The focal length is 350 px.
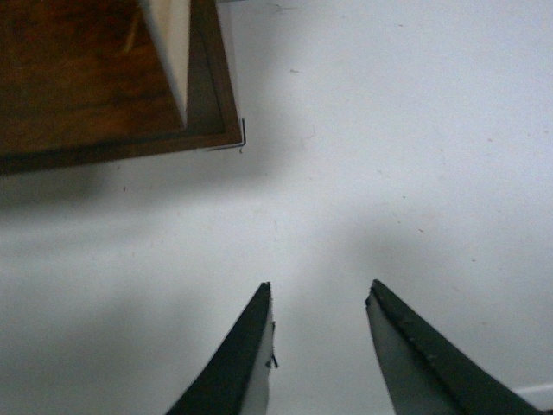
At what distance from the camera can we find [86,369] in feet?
0.530

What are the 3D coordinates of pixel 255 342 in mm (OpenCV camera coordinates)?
(-5, 29, 76)

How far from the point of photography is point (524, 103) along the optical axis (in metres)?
0.226

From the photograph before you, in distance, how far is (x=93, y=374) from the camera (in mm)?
160

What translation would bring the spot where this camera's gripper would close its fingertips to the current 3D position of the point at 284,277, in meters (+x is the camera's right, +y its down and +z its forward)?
(-0.004, 0.011, 0.076)

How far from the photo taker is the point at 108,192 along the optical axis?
217 mm

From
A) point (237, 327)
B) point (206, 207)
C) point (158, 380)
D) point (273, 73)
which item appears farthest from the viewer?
point (273, 73)

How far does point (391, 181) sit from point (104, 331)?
0.577ft

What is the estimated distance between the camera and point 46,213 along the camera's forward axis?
0.214 m

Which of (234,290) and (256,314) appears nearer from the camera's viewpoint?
(256,314)

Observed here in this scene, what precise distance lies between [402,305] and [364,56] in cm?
24.5

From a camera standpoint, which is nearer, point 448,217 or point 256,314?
point 256,314

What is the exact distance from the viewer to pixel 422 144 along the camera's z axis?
0.715 feet

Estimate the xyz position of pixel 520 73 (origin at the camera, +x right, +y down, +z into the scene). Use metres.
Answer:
(0.175, -0.099, 0.245)

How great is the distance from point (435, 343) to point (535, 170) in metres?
0.174

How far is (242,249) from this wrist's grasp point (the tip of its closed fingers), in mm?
92

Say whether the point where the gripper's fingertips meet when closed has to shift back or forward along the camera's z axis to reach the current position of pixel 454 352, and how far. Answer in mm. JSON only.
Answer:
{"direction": "back", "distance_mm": 29}

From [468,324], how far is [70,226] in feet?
0.728

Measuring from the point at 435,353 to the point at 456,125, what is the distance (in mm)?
194

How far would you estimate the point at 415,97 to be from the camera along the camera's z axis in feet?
0.803

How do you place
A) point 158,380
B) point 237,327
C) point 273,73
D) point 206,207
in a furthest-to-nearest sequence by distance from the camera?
1. point 273,73
2. point 206,207
3. point 158,380
4. point 237,327

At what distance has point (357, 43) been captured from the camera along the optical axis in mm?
287

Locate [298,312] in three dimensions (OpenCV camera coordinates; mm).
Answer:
(10, 48, 164)

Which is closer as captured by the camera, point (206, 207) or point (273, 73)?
point (206, 207)

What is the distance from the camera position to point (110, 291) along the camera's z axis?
0.601 ft

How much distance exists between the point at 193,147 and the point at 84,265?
0.091m

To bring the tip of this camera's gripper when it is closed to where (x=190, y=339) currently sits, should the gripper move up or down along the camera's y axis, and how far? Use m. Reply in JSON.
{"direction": "down", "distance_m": 0.038}
